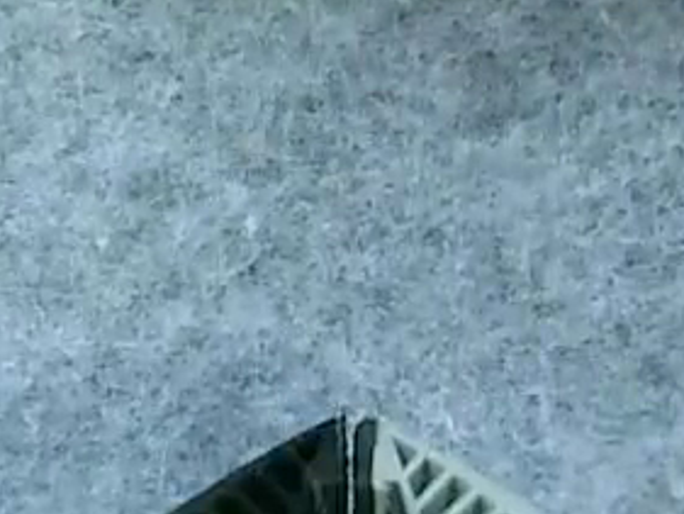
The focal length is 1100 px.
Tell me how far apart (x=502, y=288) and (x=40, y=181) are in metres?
0.061

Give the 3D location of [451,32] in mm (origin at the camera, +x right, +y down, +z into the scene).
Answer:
(14, -28, 138)

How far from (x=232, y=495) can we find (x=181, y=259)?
0.037 meters

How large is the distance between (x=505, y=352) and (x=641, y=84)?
0.037 meters

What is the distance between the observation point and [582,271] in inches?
5.20

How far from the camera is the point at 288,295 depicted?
13.8 cm

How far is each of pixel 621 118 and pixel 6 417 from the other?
3.41 inches

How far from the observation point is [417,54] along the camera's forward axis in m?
0.138

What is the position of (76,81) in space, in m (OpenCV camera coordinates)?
(-0.034, -0.023, 0.145)

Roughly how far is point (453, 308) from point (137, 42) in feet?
0.176

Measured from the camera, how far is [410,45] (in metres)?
0.138

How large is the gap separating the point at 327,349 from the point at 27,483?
0.042m

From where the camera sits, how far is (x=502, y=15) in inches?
5.38

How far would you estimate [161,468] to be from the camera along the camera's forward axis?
139mm

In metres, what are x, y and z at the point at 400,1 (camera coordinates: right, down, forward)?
(0.007, -0.032, 0.139)

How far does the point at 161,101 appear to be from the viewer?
14.3cm

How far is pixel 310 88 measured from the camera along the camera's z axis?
140mm

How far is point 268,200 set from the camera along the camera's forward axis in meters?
0.140
